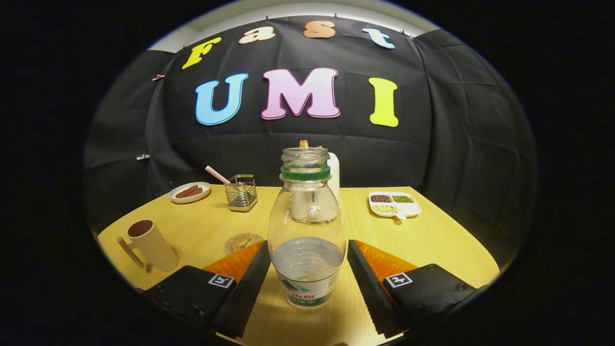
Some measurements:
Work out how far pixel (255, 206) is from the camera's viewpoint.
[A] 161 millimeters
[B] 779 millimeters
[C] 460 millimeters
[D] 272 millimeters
[C]
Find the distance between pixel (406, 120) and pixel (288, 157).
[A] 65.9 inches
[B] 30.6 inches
[B]
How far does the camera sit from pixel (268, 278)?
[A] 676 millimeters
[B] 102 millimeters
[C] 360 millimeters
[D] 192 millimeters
[D]
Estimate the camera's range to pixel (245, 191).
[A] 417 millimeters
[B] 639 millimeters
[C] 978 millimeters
[A]
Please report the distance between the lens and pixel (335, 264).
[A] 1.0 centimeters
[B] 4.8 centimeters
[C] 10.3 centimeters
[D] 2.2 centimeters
[C]
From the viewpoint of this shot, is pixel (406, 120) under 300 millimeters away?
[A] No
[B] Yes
[A]
